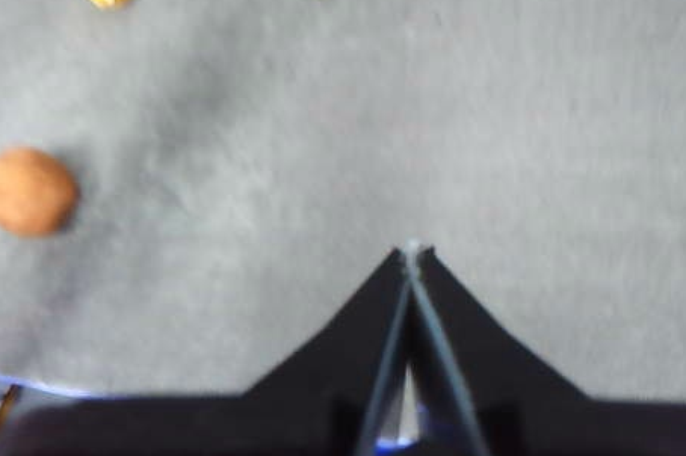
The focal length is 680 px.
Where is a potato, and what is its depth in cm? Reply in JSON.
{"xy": [29, 189], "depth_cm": 51.5}
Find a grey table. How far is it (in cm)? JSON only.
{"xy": [602, 74], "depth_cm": 38.1}
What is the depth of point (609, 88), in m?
0.375
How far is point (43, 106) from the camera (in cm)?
63.4
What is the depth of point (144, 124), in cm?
55.5
